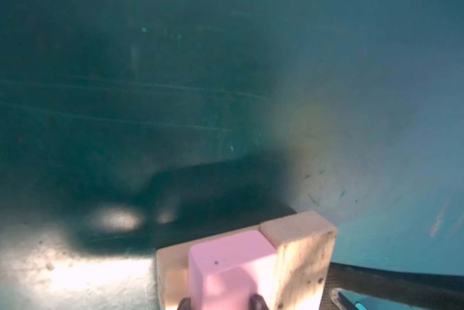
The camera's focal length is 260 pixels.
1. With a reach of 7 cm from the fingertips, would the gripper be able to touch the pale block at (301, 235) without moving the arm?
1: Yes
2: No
1
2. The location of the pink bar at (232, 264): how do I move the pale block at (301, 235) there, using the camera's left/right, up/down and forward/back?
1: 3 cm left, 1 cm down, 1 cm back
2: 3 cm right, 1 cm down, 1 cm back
1
